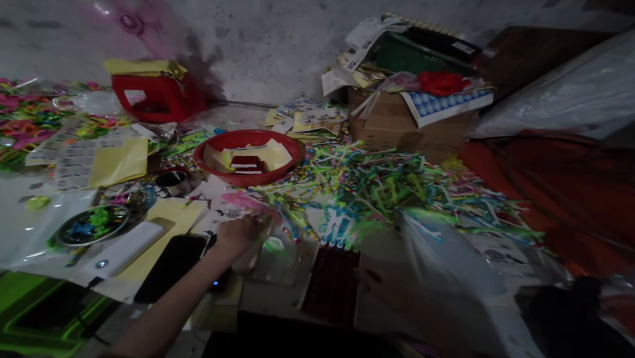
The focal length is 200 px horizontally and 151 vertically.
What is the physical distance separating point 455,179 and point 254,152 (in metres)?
0.74

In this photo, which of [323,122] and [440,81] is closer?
[440,81]

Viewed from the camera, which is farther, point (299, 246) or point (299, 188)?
point (299, 188)

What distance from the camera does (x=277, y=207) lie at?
53.7 centimetres

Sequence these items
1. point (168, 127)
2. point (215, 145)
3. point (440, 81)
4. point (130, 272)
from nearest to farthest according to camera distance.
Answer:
point (130, 272) < point (440, 81) < point (215, 145) < point (168, 127)

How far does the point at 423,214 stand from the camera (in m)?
0.61

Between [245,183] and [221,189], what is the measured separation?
8.5cm

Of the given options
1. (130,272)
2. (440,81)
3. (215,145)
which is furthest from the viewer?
(215,145)

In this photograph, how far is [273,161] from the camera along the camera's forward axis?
0.70m

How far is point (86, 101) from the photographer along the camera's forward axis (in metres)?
0.73

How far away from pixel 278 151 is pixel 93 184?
62.0cm

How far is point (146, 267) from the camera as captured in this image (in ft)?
1.32

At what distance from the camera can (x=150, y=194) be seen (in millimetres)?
561

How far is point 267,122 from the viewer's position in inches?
38.03

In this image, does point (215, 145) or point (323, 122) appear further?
point (323, 122)

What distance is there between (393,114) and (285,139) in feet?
1.27

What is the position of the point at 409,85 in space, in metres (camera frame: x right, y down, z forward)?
(0.272, -0.372, 0.599)

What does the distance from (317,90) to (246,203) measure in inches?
32.43

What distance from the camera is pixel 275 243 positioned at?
1.614 ft

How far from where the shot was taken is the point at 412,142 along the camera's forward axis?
0.76 meters

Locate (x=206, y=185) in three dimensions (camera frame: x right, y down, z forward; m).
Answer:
(-0.375, 0.029, 0.625)

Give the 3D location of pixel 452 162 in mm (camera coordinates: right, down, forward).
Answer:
(577, -100, 938)

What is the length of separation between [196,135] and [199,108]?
299 mm
